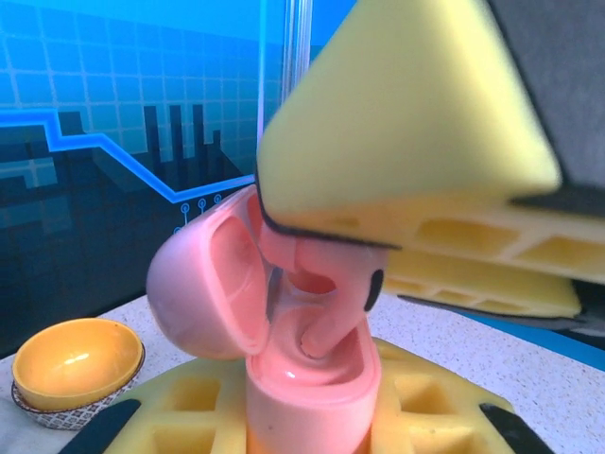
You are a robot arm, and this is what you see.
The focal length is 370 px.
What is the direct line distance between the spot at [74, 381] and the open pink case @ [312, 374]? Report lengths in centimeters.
Somewhere around 42.7 cm.
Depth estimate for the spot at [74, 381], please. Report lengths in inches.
15.1 in, roughly.
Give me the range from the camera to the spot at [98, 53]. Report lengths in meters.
Its depth is about 0.459 m.
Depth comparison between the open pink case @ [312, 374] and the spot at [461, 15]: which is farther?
The open pink case @ [312, 374] is further away.
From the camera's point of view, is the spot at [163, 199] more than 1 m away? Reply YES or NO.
NO
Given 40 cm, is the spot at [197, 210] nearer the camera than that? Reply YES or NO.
NO
